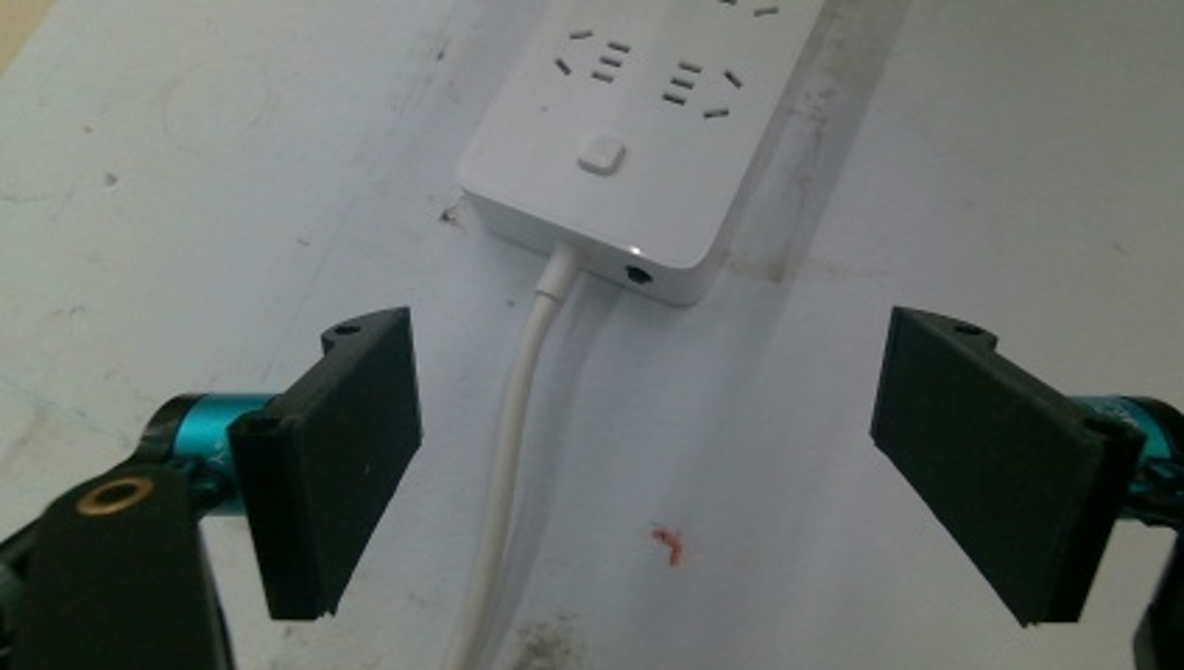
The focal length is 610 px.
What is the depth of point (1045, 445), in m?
0.072
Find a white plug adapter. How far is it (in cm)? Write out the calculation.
Location: (615, 146)
Edges: (521, 63), (755, 156)
Size in pixels = √((755 - 521)² + (156 - 63)²) = 252 px
Physical size ≈ 8.4 cm
Distance from the camera = focal length × physical size / size in pixels = 610 × 8.4 / 252 = 20.3 cm
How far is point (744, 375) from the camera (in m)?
0.191
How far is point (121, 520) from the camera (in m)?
0.060
